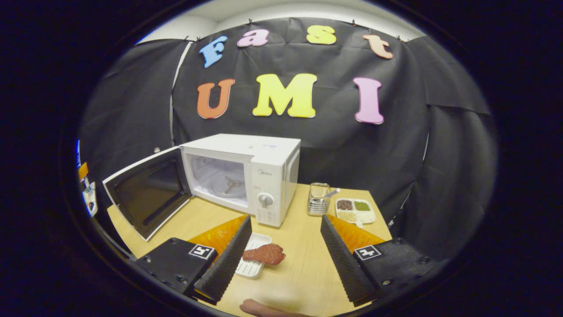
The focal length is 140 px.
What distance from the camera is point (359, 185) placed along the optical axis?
2.326 ft

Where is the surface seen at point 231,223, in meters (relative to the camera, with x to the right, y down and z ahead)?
(-0.051, 0.069, 0.119)

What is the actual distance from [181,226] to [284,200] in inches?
14.78

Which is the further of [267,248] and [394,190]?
[394,190]

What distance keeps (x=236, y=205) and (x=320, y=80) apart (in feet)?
2.492

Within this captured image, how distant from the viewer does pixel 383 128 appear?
587 millimetres

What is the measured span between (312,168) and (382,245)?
702 mm

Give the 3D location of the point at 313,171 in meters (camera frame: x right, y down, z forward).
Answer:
(0.165, 0.061, 0.761)

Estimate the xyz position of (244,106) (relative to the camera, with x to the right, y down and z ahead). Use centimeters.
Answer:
(-22.9, -36.7, 75.9)

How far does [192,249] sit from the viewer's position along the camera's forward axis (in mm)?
61

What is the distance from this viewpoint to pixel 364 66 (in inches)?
19.70

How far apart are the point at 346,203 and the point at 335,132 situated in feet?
1.281

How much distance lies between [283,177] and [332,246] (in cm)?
26.5

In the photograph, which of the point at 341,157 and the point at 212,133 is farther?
the point at 212,133

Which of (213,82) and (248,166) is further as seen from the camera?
(213,82)

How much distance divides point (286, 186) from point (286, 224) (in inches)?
5.97

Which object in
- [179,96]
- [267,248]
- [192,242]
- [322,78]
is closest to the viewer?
[192,242]

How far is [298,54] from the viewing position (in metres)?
0.579

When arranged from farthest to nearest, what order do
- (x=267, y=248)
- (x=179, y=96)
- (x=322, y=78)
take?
(x=179, y=96)
(x=322, y=78)
(x=267, y=248)

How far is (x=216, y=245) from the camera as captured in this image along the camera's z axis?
0.263ft

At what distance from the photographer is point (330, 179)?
2.448ft

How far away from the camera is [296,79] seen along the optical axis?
0.639m

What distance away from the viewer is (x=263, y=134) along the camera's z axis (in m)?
0.781
